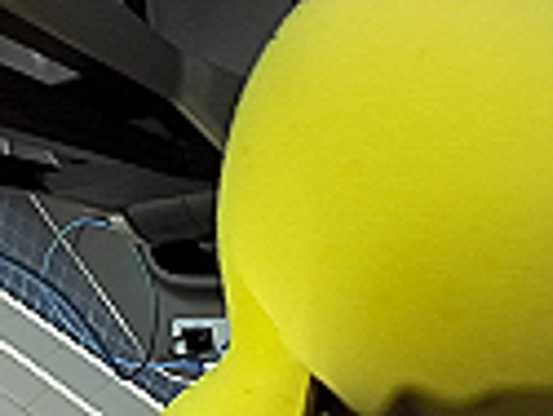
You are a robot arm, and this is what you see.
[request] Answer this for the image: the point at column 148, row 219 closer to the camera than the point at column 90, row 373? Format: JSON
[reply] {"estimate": true}
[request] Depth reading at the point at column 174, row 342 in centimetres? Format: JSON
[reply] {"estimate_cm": 45}
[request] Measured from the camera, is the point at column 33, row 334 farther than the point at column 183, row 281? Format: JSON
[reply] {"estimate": true}
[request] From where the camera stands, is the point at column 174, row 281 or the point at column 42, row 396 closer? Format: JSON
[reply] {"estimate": "point at column 174, row 281"}
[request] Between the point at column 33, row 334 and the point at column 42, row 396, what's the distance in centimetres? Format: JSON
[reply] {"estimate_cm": 18}
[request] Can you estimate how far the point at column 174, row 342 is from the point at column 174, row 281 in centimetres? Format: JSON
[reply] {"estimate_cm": 9}
